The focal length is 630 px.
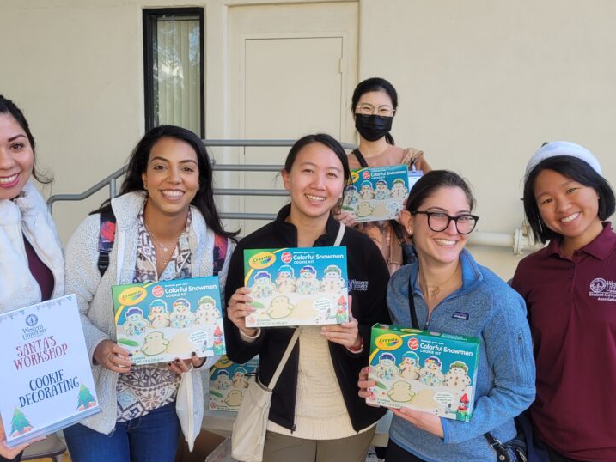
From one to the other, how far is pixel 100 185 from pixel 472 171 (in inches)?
138

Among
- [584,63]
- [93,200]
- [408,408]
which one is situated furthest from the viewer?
[93,200]

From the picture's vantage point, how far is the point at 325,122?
667cm

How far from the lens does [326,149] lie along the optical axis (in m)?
2.13

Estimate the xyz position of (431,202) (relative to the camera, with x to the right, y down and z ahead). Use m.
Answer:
(0.39, -0.09, 2.00)

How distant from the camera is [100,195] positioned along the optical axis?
7.34m

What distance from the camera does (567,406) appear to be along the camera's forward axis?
1.92 m

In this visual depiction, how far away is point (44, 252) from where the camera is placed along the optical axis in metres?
1.98

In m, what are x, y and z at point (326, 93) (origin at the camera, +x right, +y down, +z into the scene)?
(0.18, -1.42, 6.65)

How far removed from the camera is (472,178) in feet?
20.6

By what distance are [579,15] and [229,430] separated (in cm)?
509

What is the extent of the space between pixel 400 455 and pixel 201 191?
118cm

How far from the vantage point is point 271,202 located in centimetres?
682

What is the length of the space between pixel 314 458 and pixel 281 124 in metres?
5.00

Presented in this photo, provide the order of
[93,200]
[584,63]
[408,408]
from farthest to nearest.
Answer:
[93,200]
[584,63]
[408,408]

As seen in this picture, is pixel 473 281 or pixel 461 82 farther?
pixel 461 82

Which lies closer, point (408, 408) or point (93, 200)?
point (408, 408)

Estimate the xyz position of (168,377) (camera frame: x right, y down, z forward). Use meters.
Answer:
(-0.50, 0.52, 2.23)

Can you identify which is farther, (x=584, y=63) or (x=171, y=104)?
(x=171, y=104)

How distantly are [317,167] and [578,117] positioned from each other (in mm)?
4741

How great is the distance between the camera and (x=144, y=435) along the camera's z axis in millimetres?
2168

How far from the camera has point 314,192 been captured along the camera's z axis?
2.12 metres

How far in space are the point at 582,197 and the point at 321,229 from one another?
0.84m
